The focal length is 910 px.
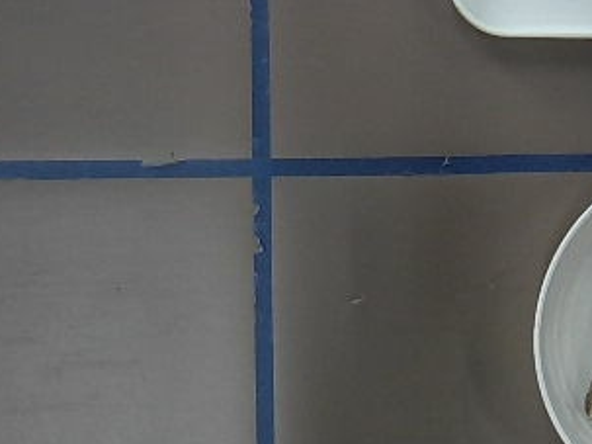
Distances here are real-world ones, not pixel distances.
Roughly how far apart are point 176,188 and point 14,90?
0.10 metres

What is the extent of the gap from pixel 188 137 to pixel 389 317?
146mm

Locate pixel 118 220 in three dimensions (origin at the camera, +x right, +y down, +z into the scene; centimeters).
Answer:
(-9.5, -0.1, 49.0)

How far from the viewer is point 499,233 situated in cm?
49.3

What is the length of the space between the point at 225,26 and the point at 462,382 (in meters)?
0.23

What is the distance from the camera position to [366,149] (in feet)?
1.61

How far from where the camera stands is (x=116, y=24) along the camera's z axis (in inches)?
19.27

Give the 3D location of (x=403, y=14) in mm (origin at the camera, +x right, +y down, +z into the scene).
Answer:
(58, -111, 492)

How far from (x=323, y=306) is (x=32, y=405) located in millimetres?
166

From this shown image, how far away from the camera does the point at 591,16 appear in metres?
0.49

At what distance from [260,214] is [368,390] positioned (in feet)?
0.37

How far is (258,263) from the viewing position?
49.2cm

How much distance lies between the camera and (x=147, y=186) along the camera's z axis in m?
0.49

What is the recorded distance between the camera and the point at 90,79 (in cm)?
49.0

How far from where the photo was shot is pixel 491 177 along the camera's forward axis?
1.618 feet

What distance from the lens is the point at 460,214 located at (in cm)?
49.3

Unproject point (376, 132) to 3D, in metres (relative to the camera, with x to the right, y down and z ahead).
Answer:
(0.043, -0.048, 0.492)

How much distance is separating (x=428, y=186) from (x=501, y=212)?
42 mm
